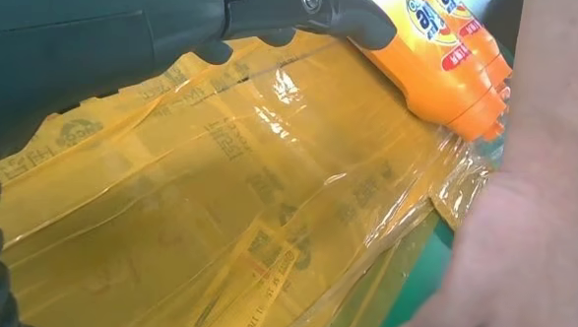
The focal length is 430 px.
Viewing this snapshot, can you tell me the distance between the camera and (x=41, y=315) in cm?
18.1

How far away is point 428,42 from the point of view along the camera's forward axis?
0.38 m

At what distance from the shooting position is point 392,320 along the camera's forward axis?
0.28 metres

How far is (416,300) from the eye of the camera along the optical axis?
30.2 centimetres

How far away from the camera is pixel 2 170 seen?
20.1cm
